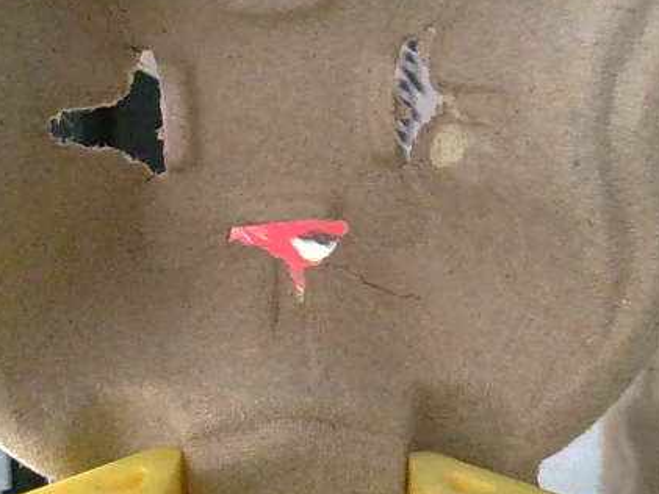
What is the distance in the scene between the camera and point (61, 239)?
87 mm

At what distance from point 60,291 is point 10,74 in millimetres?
31

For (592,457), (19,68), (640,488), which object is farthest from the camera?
(592,457)

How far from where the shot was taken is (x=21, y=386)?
8.2 cm

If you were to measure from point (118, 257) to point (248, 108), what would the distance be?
0.032m

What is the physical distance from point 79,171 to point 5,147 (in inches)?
0.52

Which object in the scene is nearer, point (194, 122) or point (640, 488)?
point (194, 122)

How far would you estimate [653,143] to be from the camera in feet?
0.250

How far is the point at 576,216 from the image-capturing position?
81mm

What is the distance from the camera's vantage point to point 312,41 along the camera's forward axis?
0.314 ft

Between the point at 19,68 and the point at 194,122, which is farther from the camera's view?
the point at 194,122

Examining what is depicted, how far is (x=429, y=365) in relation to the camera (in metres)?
0.090

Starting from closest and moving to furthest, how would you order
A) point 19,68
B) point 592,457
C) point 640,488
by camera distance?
point 19,68
point 640,488
point 592,457

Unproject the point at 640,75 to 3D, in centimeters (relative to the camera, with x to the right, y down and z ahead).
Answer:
(3.7, -2.0, 7.5)

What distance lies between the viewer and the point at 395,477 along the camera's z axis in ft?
0.280

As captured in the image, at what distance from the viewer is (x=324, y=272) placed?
0.324 feet

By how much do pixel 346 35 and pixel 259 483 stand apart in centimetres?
6.7

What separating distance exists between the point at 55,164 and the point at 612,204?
75mm

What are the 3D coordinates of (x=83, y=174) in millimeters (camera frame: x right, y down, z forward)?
(-37, -11, 90)

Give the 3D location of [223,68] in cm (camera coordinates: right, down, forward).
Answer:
(-1.7, -2.8, 9.7)

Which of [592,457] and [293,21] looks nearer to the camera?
[293,21]

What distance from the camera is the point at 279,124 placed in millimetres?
99
